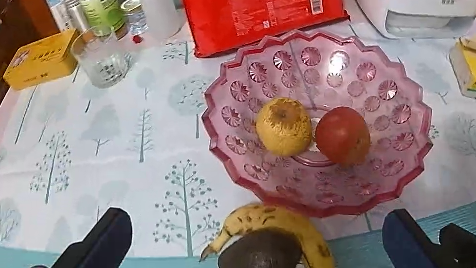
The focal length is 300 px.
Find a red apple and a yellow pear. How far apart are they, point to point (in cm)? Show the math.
Red apple: pixel (343, 134), depth: about 32.8 cm
Yellow pear: pixel (283, 126), depth: about 33.6 cm
Offset across the image: about 6.8 cm
Depth offset = 33.6 - 32.8 = 0.8 cm
Total distance = sqrt(offset across the image^2 + depth offset^2) = sqrt(6.8^2 + 0.8^2) = 6.8 cm
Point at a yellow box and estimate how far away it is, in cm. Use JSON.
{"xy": [41, 59], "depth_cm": 48.9}
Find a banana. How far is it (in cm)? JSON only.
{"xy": [303, 229], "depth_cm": 29.5}
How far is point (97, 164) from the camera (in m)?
0.393
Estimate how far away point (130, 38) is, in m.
0.565
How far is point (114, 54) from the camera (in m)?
0.461
